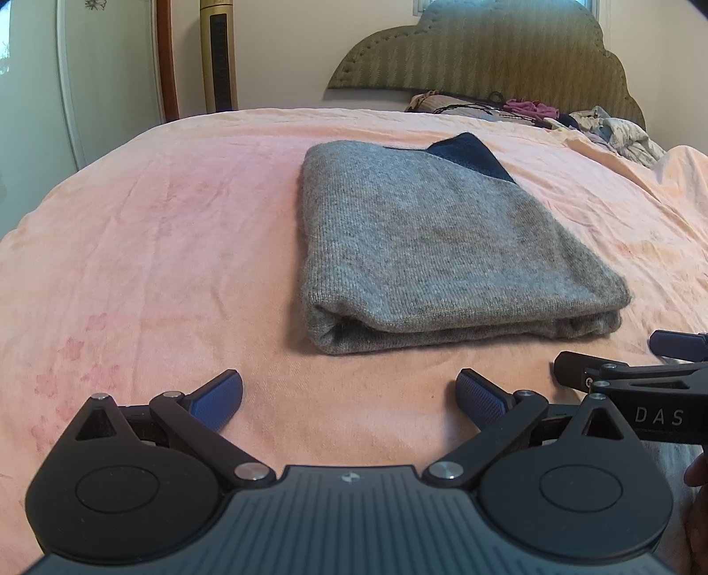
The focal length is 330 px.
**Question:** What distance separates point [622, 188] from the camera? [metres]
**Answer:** 0.417 metres

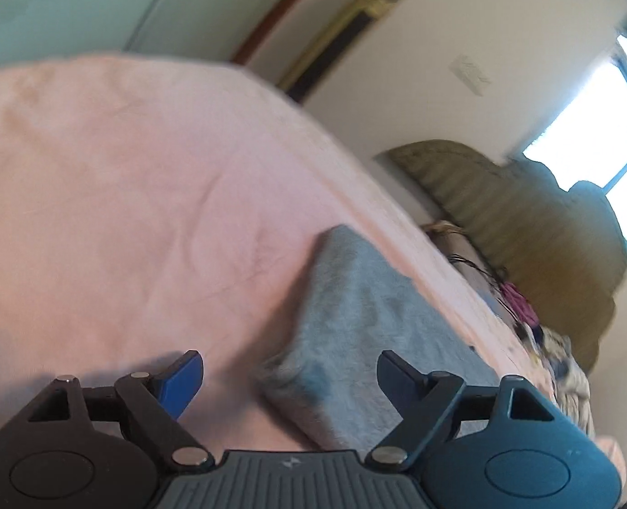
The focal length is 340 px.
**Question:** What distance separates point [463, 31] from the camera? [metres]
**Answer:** 1.118 metres

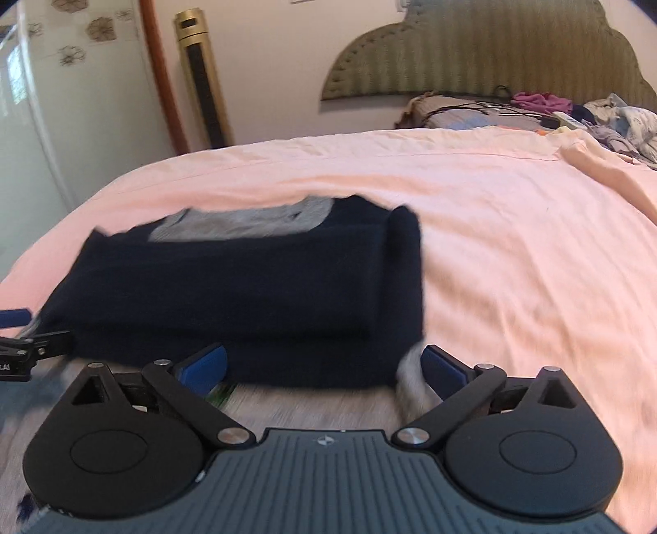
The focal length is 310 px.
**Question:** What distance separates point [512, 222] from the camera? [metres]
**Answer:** 0.243 metres

